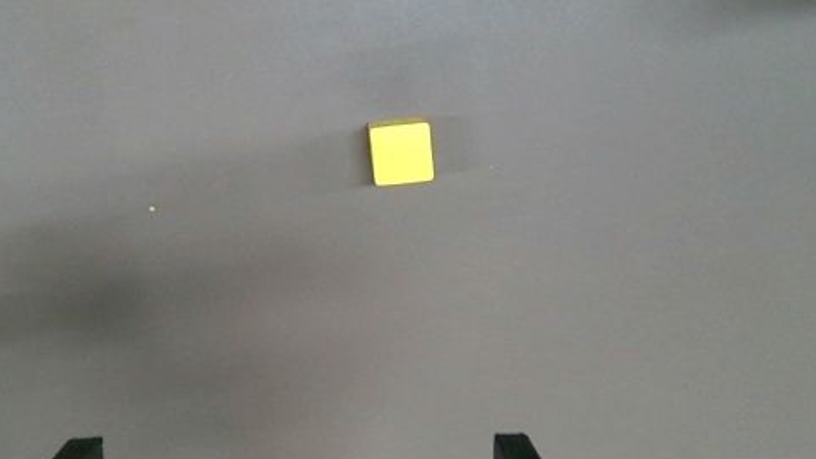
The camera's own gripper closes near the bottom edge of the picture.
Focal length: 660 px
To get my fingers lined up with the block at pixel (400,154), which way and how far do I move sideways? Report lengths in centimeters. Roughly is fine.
Should be 6 cm right.
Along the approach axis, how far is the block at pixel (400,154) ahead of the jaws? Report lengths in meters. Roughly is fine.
The block at pixel (400,154): 0.40 m.
